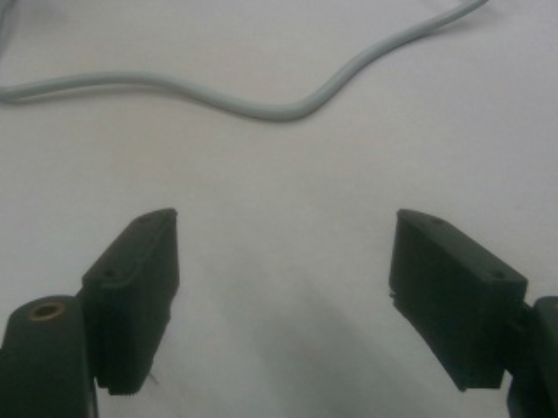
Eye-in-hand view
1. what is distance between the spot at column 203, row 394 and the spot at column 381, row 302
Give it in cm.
7.2 cm
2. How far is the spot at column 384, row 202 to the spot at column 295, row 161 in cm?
4.5 cm
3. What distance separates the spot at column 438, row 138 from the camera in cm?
19.2 cm
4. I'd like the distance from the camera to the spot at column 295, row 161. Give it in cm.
18.3 cm
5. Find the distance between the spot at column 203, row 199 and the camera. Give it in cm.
17.0 cm
